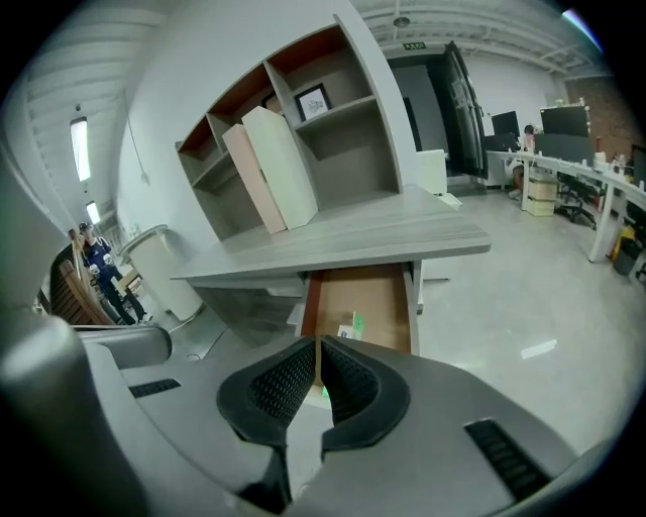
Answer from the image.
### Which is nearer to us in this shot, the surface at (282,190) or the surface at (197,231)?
the surface at (282,190)

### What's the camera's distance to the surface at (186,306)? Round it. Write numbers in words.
ninety-three centimetres

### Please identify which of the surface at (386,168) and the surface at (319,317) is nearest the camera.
the surface at (319,317)

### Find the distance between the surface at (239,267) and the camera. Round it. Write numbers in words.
thirty centimetres

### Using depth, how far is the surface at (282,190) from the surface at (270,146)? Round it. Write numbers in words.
eleven centimetres

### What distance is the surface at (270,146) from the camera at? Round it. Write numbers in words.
thirty-one centimetres

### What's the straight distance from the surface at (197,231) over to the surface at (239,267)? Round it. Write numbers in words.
one hundred four centimetres

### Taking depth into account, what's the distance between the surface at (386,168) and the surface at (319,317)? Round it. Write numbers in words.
fifty-one centimetres

